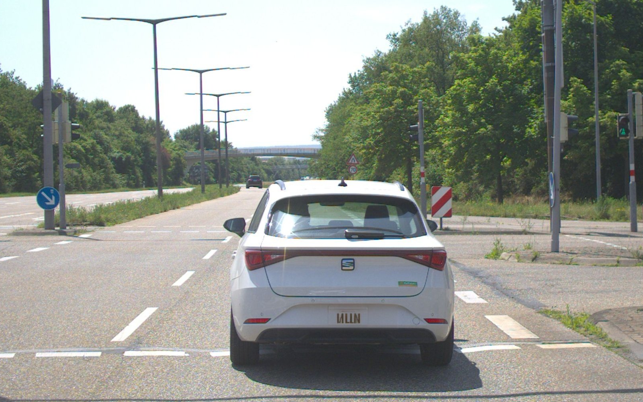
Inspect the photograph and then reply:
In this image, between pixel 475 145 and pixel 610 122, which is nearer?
pixel 610 122

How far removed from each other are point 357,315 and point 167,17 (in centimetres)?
5658

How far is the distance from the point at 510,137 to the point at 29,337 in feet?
155

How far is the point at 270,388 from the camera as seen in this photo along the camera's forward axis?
380 inches

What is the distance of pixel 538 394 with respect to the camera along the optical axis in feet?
30.8

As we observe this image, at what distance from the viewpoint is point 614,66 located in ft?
180

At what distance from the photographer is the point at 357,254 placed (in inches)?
377

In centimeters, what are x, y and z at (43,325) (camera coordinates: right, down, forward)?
(-275, 123, 1361)

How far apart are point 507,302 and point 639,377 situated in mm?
5676

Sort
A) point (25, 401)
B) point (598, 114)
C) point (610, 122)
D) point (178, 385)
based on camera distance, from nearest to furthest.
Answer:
1. point (25, 401)
2. point (178, 385)
3. point (610, 122)
4. point (598, 114)

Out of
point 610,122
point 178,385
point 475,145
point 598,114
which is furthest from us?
point 475,145

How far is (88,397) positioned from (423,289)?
7.94 feet

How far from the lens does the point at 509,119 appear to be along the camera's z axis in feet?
193

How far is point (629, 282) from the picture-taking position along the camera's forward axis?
1858 centimetres

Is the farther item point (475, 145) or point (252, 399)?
point (475, 145)

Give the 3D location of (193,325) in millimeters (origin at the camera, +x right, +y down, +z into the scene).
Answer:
(-1285, 1236, 13726)

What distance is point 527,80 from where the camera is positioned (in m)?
60.4

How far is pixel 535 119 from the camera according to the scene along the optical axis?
58.5 m

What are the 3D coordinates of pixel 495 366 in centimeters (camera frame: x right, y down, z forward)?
(136, 128, 1070)

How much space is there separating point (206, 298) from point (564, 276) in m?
5.70

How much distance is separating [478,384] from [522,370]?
27.6 inches

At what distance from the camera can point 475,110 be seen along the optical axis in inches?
2330

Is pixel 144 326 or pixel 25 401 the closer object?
pixel 25 401
